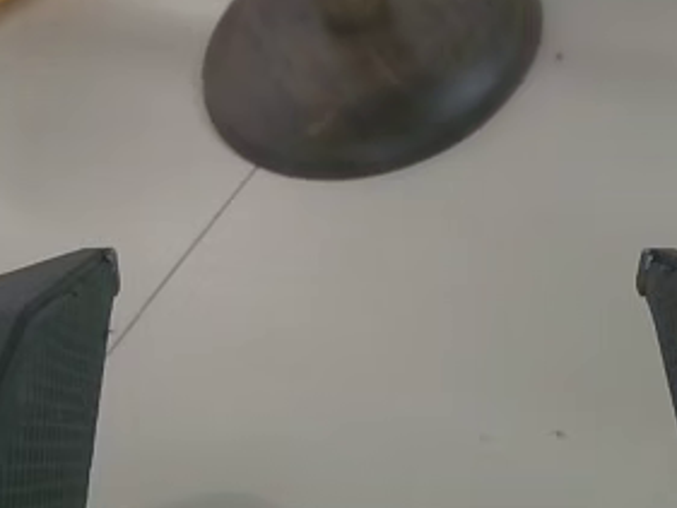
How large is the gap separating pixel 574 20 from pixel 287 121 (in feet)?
0.406

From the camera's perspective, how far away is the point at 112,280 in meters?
0.101

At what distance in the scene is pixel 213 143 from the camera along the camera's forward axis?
0.405m

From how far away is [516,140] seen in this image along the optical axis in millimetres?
362

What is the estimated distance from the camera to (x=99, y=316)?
3.81 inches

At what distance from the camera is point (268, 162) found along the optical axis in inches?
15.11

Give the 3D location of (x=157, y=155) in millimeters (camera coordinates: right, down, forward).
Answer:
(-78, -43, 410)

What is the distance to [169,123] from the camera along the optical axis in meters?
0.419

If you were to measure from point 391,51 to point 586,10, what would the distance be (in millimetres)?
81

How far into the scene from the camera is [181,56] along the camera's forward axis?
44.3 centimetres

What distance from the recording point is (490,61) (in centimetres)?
37.5

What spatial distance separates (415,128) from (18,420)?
0.308 m

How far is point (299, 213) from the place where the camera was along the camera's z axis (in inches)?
14.60

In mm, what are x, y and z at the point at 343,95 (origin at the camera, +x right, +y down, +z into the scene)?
(2, -64, 382)

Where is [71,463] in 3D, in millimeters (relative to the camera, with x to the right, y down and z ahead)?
(-24, 18, 85)
